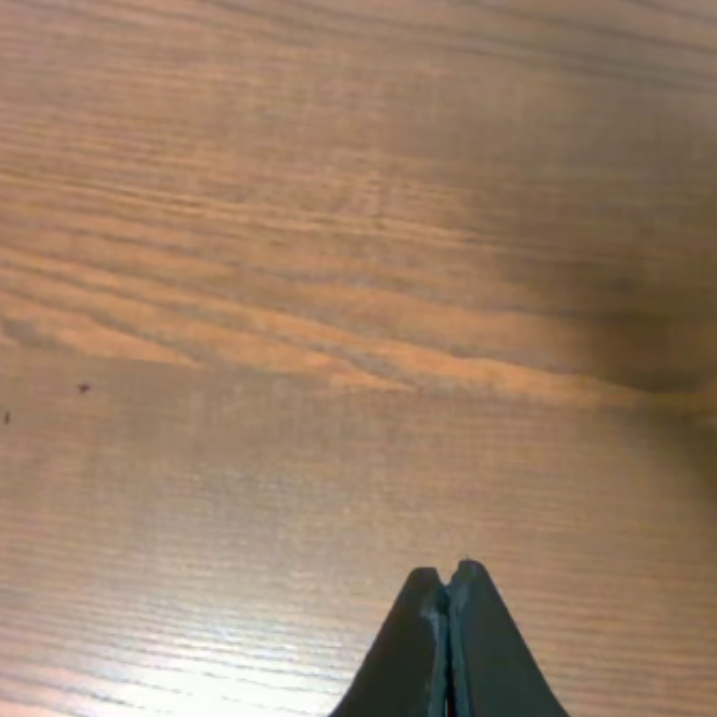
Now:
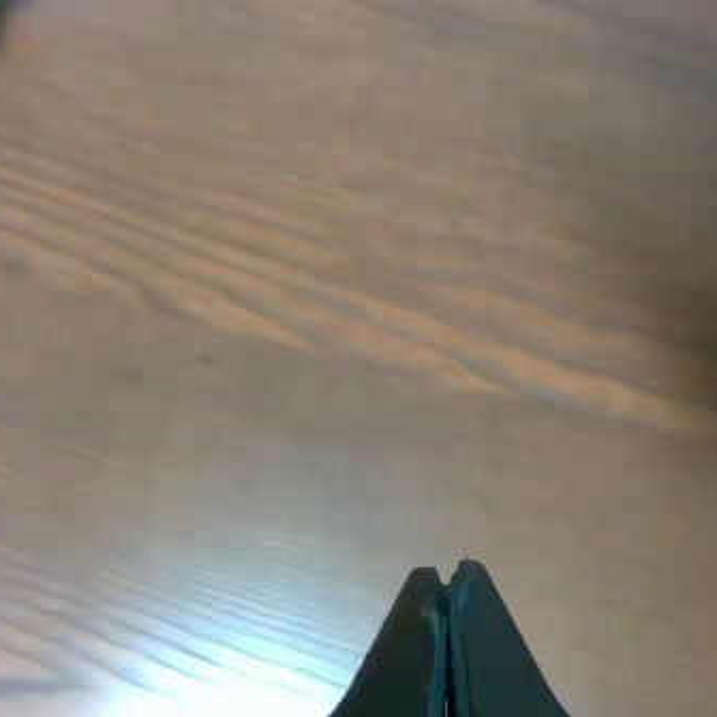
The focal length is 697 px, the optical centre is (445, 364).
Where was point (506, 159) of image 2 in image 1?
[374, 152]
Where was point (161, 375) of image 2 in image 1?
[35, 411]
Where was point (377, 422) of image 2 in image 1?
[270, 432]
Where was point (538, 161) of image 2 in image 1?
[406, 151]
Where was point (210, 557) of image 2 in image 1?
[109, 594]
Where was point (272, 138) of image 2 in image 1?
[130, 151]
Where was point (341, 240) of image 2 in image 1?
[213, 251]
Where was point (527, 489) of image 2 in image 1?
[429, 480]
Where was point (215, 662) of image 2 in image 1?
[130, 704]
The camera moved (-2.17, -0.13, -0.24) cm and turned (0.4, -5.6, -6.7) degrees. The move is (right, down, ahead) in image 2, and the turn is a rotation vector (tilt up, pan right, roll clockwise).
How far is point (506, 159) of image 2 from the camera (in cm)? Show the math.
Match in image 1: (374, 152)
Lens distortion: small
Without the rotation = (374, 152) rotated by (-0.4, 5.6, 6.7) degrees = (467, 155)
Disparity in x = 467 - 506 = -39 px
Pixels from centre = 467 - 445 = 22 px
Depth = (focal length * move right - pixels from centre * move ahead) / disparity = (697 * (-2.17) - 22 * (-0.24)) / (-39) = (-1512.49 - (-5.28)) / (-39) = -1507.21 / (-39) = 38.6 cm
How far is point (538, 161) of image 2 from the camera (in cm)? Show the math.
Match in image 1: (406, 151)
Lens distortion: small
Without the rotation = (406, 151) rotated by (-0.4, 5.6, 6.7) degrees = (499, 157)
Disparity in x = 499 - 538 = -39 px
Pixels from centre = 499 - 445 = 54 px
Depth = (focal length * move right - pixels from centre * move ahead) / disparity = (697 * (-2.17) - 54 * (-0.24)) / (-39) = (-1512.49 - (-12.96)) / (-39) = -1499.53 / (-39) = 38.4 cm
